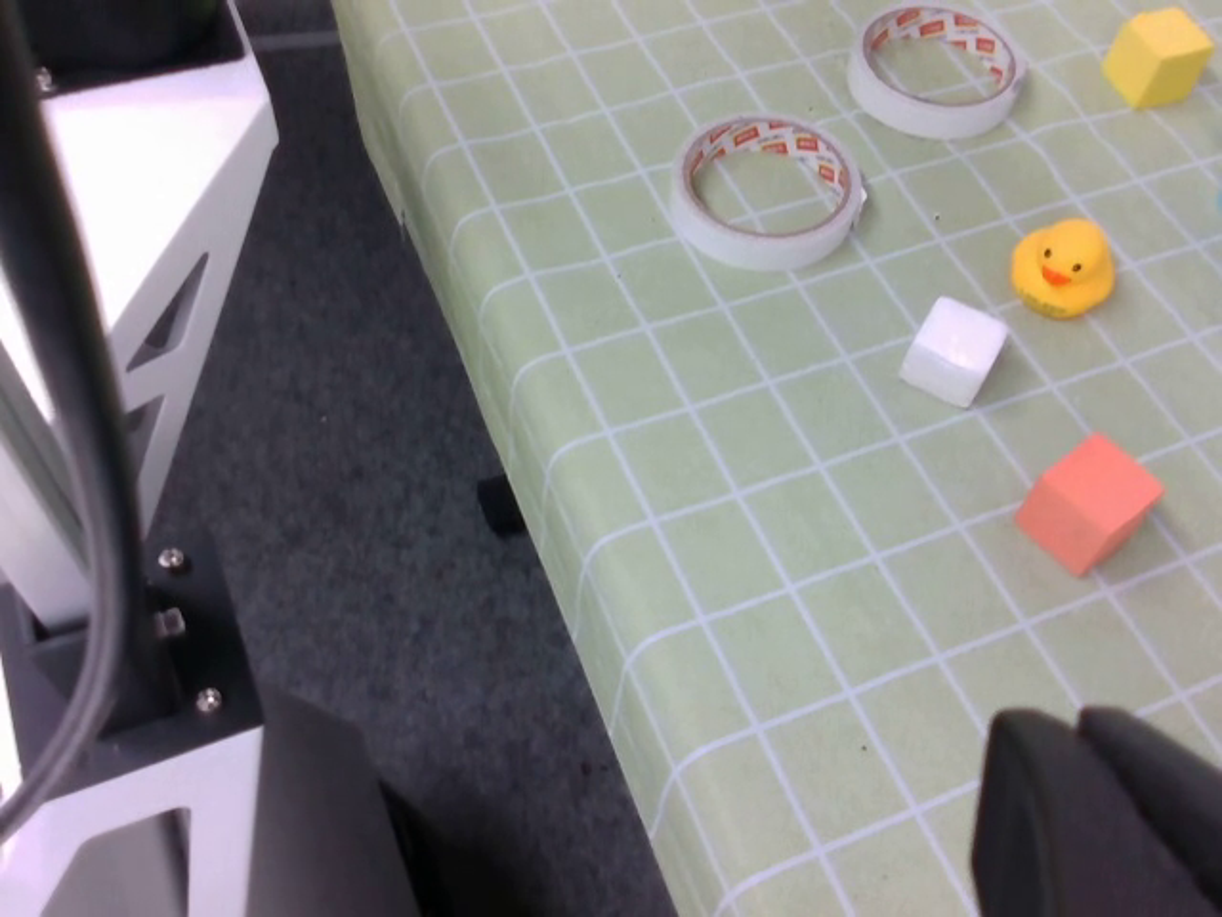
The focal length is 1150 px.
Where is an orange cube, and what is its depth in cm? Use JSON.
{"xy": [1089, 499], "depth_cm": 45.8}
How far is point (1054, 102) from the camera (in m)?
0.63
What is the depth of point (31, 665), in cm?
33.2
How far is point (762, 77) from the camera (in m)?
0.64
